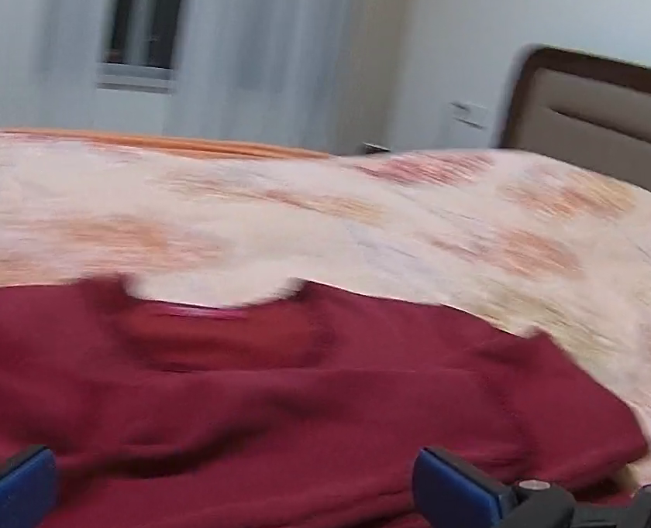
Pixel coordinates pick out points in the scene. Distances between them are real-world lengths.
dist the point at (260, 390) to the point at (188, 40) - 264.6cm
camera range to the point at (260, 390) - 26.3cm
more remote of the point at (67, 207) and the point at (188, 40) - the point at (188, 40)
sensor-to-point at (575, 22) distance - 207.0cm
